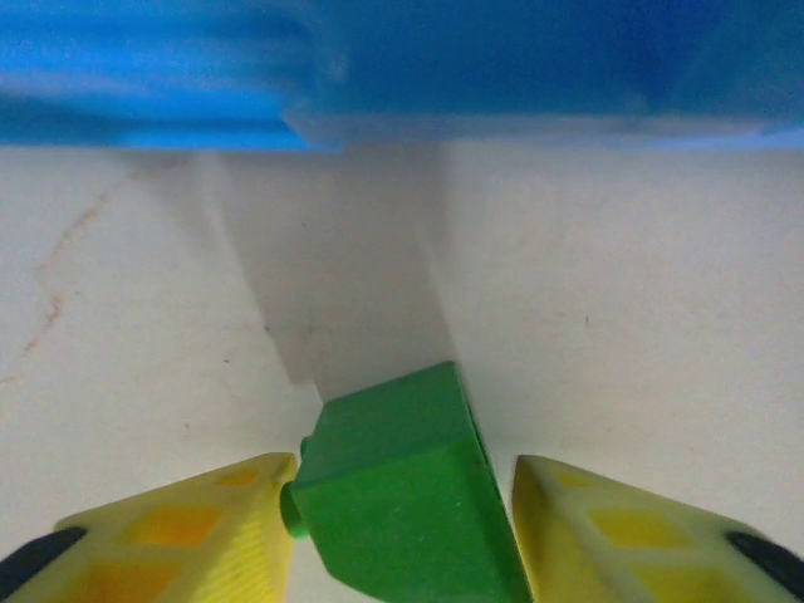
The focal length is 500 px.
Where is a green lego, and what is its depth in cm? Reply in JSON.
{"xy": [395, 495], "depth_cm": 7.3}
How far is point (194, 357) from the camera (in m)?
0.101
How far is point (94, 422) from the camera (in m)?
0.104
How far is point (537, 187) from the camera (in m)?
0.093
